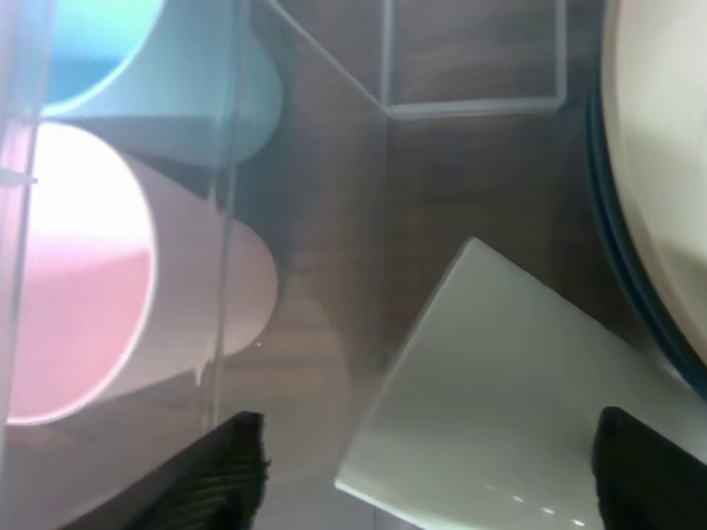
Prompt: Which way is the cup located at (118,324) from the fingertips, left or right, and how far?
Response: Close to 7.5 centimeters left.

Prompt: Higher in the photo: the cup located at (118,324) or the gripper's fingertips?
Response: In the photo, the cup located at (118,324) appears higher than the gripper's fingertips.

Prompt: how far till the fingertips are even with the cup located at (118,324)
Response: 2.9 centimeters from the fingertips.

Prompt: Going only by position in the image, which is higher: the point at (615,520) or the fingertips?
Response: In the image, the fingertips appear higher than the point at (615,520).

